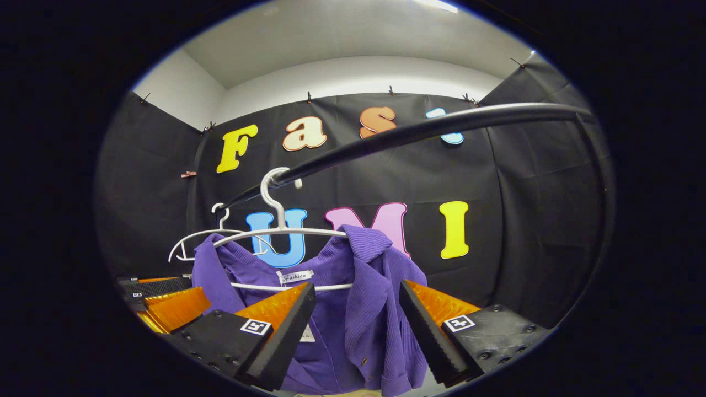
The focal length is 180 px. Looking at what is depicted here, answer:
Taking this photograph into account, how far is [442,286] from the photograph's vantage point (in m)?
0.641

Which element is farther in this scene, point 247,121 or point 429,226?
point 247,121

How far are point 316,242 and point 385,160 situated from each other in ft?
1.625

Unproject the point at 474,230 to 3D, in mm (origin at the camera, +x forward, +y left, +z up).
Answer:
(677, -561, -148)

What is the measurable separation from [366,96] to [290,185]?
0.720 meters

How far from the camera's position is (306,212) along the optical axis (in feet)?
2.341

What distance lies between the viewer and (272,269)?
23.9 centimetres

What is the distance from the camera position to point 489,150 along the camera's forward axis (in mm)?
760

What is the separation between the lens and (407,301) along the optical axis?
11.6 cm

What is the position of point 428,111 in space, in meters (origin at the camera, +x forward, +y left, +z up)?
(0.832, -0.429, 0.604)

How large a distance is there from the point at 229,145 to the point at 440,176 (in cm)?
118.2

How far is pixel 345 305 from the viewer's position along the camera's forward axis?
207 mm

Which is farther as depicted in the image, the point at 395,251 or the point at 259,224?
the point at 259,224

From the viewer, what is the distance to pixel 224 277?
17.8 centimetres

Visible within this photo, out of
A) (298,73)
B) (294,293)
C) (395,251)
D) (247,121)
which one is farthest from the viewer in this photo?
(298,73)

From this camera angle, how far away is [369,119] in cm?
81.4

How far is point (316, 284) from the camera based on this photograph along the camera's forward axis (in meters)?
0.224

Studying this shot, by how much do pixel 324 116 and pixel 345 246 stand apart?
0.852 meters

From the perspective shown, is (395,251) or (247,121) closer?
(395,251)

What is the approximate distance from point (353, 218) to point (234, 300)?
55.0 centimetres

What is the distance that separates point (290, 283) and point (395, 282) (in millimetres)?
148

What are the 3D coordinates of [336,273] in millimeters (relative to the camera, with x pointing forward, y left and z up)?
(229, 26, -113)

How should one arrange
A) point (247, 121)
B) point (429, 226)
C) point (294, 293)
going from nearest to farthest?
point (294, 293), point (429, 226), point (247, 121)
